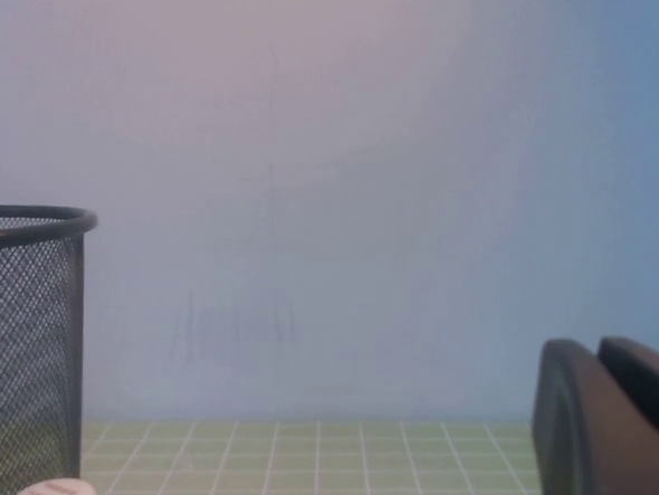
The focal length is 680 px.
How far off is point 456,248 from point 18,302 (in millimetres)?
495

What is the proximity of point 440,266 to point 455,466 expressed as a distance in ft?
0.693

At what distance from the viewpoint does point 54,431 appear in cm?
39.0

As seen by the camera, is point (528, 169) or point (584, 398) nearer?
point (584, 398)

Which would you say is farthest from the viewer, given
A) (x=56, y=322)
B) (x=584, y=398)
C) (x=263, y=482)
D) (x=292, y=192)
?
(x=292, y=192)

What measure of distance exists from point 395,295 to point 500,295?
0.380 feet

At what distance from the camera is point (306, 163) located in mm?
732

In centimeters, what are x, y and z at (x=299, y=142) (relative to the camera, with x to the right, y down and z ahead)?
(-3.2, -11.2, 72.8)

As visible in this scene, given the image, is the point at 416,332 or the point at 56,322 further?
the point at 416,332

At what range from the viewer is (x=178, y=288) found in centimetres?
76.3

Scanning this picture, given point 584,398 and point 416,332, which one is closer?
point 584,398

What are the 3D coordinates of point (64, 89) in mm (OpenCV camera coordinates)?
(-281, -167, 734)

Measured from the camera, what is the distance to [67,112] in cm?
73.7

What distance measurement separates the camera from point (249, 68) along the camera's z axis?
28.29 inches

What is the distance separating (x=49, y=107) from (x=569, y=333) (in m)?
0.615

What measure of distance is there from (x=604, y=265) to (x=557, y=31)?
251mm

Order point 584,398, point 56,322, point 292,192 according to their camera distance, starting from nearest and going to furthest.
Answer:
point 584,398 < point 56,322 < point 292,192

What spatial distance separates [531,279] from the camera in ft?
2.441

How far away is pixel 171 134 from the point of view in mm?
734

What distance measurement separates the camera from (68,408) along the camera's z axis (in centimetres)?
40.1

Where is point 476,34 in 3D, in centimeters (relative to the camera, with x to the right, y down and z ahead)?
(15.0, -21.8, 70.3)

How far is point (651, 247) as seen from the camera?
0.734 m

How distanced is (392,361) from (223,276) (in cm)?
21.3
